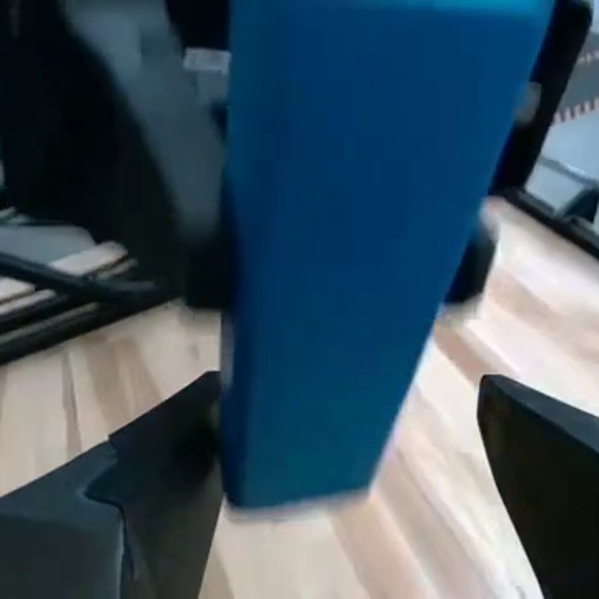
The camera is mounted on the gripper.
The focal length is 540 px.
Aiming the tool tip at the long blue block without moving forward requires zero inches left and two inches up.
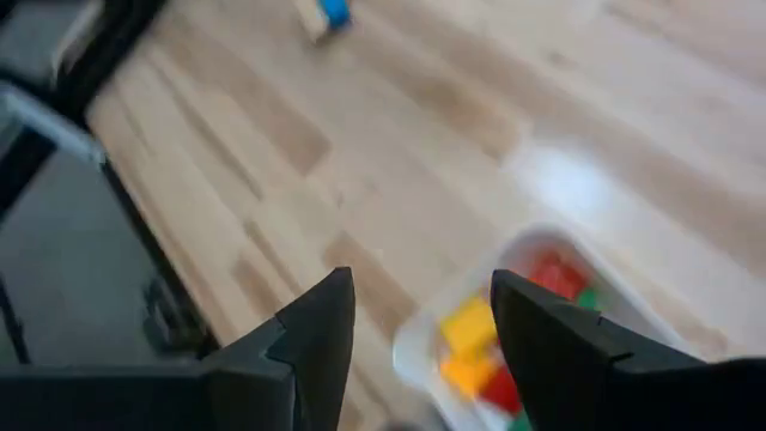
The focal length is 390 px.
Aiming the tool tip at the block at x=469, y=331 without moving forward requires two inches right and five inches down.
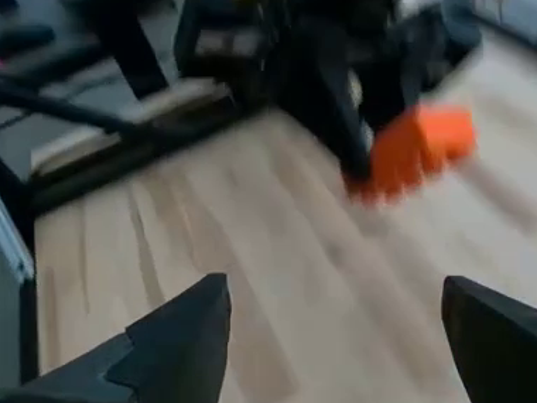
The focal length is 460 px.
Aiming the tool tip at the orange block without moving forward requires two inches right and one inch up.
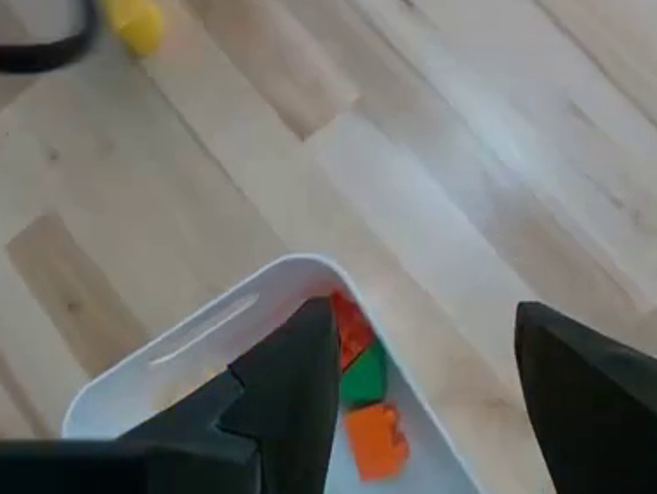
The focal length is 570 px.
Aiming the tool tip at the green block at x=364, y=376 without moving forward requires one inch left and four inches down.
